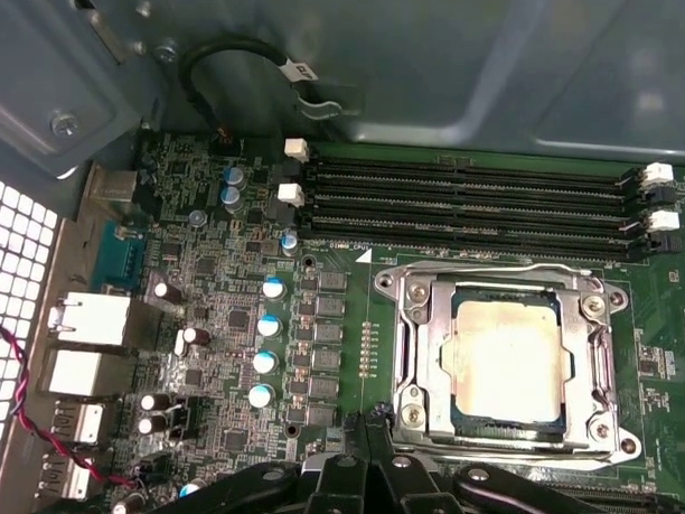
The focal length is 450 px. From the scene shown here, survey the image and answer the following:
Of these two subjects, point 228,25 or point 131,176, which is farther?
point 131,176

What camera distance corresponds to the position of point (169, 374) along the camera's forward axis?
0.175m

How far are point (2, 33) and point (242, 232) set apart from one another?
0.344 feet

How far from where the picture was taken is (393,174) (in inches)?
7.64

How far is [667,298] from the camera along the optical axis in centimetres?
18.3

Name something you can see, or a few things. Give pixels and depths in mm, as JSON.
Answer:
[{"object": "cpu", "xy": [507, 357], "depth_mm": 168}, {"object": "motherboard", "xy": [240, 320], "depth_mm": 180}]

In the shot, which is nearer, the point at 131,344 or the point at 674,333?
the point at 131,344

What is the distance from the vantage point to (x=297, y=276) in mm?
186

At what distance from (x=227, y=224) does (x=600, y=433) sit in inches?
6.62

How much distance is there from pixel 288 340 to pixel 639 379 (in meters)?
0.140

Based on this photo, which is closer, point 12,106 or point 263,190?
point 12,106

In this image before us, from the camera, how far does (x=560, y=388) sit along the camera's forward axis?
0.166 m

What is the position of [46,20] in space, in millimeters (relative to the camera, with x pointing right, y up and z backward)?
(-73, 58, -108)

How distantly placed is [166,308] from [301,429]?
2.91 inches

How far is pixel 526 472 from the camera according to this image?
0.163 meters

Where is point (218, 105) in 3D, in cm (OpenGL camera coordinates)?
(-5.1, 6.2, -18.2)

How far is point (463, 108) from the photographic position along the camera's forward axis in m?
0.180

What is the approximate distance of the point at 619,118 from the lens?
17.4 cm
